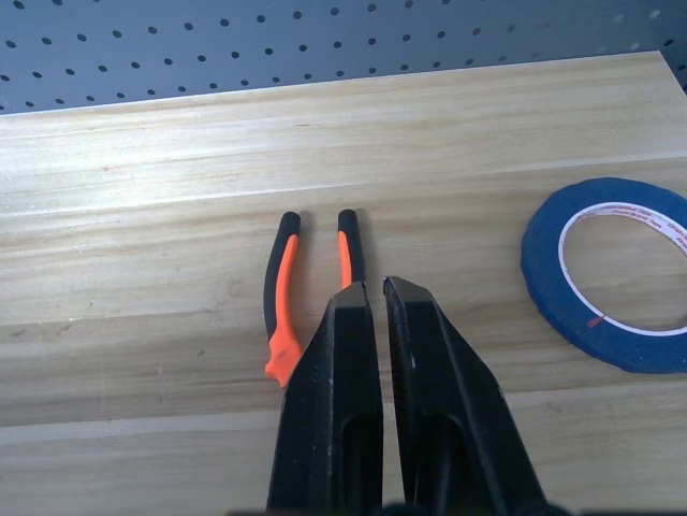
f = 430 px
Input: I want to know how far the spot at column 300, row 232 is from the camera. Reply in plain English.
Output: Somewhere near 10.4 inches.
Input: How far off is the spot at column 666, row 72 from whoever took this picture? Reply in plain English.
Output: 12.2 inches, roughly.
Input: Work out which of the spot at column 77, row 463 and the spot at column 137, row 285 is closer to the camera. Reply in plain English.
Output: It looks like the spot at column 77, row 463 is nearer.
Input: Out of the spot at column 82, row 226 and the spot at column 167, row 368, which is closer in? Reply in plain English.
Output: The spot at column 167, row 368.
